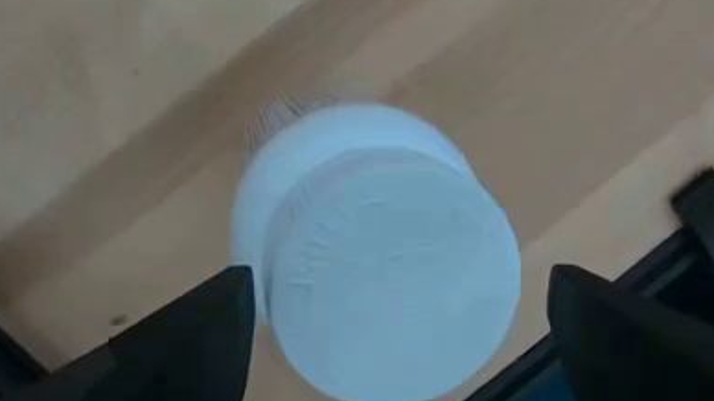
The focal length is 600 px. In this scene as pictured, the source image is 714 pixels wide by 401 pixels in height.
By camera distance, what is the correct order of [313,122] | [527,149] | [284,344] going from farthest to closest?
[527,149]
[313,122]
[284,344]

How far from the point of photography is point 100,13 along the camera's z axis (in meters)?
0.20

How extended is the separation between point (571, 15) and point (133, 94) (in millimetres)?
174

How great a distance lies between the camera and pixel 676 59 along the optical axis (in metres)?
0.26

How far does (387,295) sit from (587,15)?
185 mm

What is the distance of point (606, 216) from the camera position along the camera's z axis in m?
0.27

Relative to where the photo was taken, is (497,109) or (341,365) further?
(497,109)

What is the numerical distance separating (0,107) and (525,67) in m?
0.20

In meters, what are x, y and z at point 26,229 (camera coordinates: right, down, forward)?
(-0.120, 0.010, 0.215)

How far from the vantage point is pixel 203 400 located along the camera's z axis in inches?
3.14

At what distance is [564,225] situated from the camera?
0.26 m

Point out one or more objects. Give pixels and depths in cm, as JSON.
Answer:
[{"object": "white-capped bottle", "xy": [381, 278], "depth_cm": 11.0}]

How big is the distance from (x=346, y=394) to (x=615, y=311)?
0.05 meters

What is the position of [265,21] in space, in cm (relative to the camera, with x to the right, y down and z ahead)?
(-3.3, -6.5, 21.6)

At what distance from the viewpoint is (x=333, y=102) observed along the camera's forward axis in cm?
22.9

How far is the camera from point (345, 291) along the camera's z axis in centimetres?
10.9

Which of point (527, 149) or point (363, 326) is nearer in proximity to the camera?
point (363, 326)

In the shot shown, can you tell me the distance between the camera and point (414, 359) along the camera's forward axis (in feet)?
0.38
